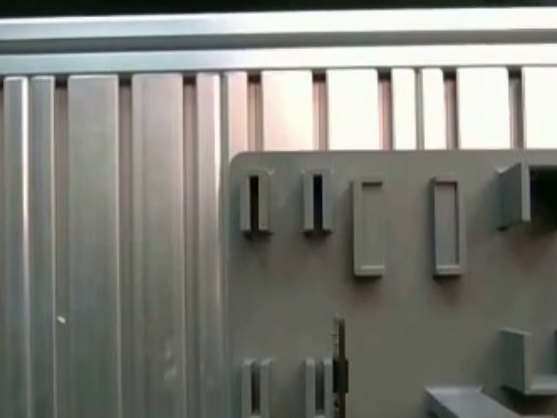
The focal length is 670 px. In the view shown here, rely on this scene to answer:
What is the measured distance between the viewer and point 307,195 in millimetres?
378

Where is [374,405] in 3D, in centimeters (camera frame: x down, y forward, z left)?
(11.6, 38.2, -5.7)

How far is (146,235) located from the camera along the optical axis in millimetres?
404

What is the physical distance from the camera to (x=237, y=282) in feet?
1.295

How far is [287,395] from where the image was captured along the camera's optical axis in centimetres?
38.4

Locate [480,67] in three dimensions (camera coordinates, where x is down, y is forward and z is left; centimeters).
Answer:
(-8.5, 41.1, -12.3)

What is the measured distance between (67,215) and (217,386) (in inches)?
5.42

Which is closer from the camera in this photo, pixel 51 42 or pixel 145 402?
pixel 145 402

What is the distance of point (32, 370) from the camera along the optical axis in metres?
0.397

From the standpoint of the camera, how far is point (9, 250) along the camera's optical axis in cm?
40.6

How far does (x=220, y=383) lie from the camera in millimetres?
391

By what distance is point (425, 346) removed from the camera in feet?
1.262

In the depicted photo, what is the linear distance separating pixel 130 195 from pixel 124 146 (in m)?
0.030

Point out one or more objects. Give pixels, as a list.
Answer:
- ram (341, 391)

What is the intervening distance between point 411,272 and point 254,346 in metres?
0.103

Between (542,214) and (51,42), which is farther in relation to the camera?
(51,42)

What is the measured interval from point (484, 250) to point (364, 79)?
0.411ft
